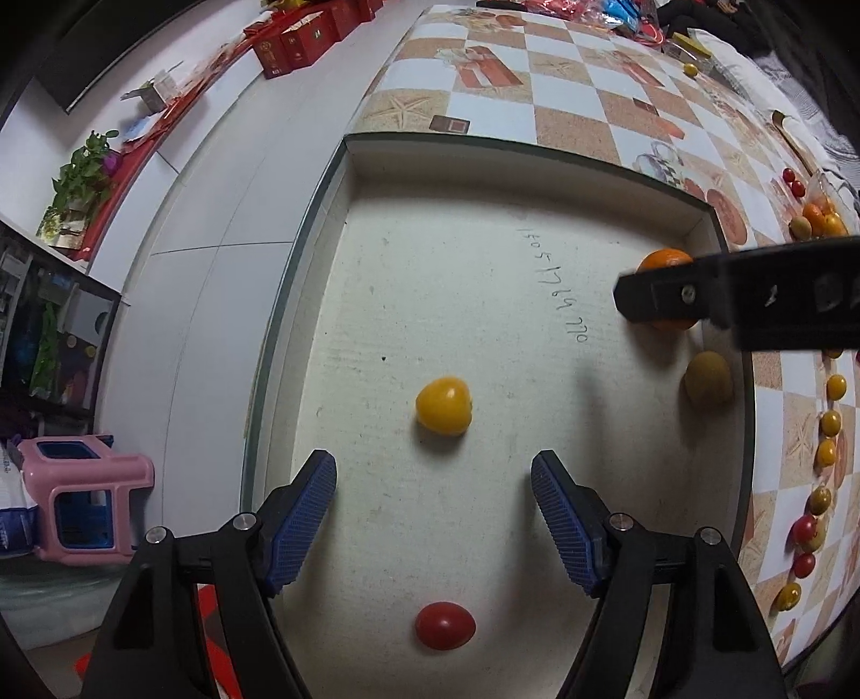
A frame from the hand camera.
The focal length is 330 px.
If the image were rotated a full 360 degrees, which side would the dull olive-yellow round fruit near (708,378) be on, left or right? Right
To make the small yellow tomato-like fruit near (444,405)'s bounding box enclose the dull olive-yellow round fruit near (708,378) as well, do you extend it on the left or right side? Right
